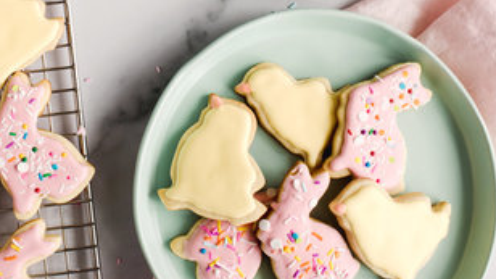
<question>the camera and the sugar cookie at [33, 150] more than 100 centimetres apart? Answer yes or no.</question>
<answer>No</answer>
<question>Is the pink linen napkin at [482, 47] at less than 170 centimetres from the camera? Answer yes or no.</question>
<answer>Yes</answer>
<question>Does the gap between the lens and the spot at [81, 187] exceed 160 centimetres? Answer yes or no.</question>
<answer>No</answer>
